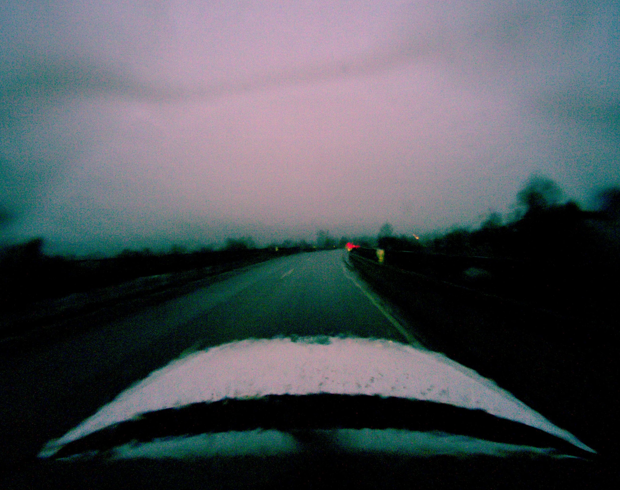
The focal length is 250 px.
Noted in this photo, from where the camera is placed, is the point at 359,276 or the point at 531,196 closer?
the point at 359,276

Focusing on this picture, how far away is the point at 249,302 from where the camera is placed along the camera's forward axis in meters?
6.58

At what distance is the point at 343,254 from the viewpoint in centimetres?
2913

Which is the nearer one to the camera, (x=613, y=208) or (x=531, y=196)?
(x=613, y=208)

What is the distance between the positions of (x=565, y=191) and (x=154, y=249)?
28.8 metres

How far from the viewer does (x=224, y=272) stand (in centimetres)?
1337

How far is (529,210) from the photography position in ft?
69.8

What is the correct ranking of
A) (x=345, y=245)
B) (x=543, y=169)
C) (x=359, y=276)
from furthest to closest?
(x=345, y=245) → (x=543, y=169) → (x=359, y=276)

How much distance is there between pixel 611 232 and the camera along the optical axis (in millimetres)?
3405

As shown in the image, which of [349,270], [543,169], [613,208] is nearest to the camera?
[613,208]

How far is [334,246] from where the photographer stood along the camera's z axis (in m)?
78.0

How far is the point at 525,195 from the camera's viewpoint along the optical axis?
2199 centimetres

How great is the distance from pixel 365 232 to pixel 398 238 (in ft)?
4.36

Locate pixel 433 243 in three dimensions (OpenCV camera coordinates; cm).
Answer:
(1918, -18, 3908)

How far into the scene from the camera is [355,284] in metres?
9.52

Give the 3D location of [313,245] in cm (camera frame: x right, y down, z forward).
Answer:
(78, 14, 5646)

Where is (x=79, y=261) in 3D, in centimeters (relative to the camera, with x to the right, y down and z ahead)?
(-717, 51, 761)

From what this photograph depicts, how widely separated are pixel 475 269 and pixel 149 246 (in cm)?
1073

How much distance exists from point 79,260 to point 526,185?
29621 millimetres

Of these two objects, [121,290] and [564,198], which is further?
[564,198]

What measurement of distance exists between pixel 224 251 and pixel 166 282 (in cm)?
940

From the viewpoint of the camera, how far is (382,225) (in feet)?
34.5

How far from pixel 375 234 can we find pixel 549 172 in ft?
66.4
